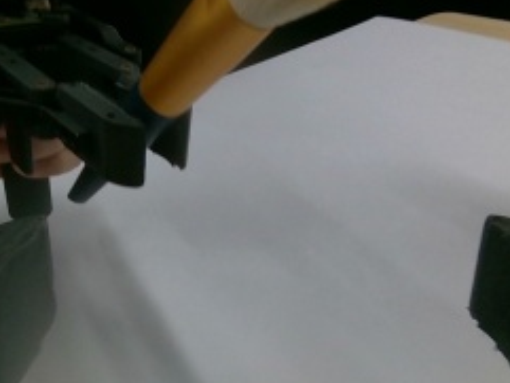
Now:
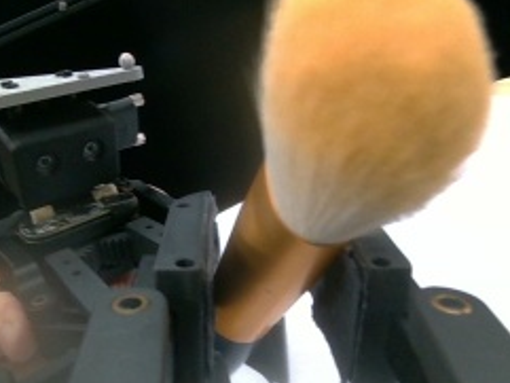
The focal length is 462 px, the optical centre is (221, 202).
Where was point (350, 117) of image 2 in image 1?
out of view
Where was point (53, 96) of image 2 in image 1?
out of view
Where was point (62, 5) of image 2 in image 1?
out of view
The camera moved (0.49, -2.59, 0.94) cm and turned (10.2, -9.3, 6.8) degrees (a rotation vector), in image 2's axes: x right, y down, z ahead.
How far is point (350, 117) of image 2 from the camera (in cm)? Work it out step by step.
Same point in image 1: out of view, so can't triangulate
Depth by eye ~ 5.5 cm
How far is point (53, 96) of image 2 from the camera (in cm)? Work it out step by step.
Same point in image 1: out of view, so can't triangulate
Depth by eye ~ 19.5 cm
